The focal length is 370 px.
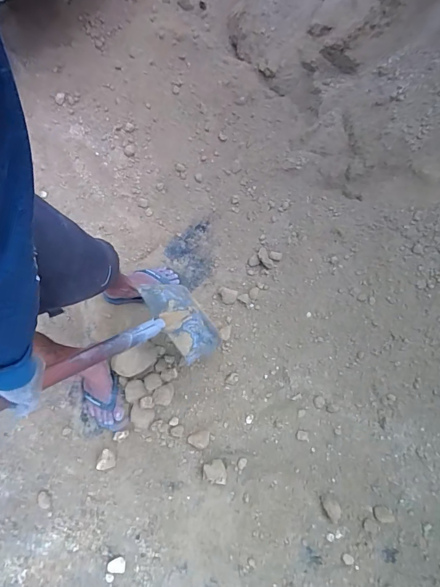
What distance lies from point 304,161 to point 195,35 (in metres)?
0.622

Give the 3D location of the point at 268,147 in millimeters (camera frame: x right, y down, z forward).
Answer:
(163, -491, 1250)

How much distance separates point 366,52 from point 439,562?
54.04 inches

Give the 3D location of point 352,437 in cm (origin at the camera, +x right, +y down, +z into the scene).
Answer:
(38.0, 41.1, 106.1)

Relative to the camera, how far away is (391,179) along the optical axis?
1052mm

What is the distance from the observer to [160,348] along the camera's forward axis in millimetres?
1150

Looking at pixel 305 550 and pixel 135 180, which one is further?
pixel 135 180

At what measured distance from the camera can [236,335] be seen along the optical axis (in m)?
1.144

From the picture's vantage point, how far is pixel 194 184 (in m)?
1.280

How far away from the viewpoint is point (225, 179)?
1.276 meters

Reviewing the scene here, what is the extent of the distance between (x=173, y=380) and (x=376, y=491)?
64.6 cm

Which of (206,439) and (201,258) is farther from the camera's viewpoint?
(201,258)

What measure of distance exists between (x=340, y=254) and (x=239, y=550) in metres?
0.874

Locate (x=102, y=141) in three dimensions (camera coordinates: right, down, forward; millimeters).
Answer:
(-415, -536, 1310)

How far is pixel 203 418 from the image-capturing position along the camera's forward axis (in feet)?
3.604

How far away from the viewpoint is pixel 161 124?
132.0cm

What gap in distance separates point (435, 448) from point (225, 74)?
1.329 metres

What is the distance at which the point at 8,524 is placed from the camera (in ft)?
3.298

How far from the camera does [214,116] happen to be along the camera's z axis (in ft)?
4.258

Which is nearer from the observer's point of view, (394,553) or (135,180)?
(394,553)

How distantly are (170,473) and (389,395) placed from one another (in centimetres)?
66.1
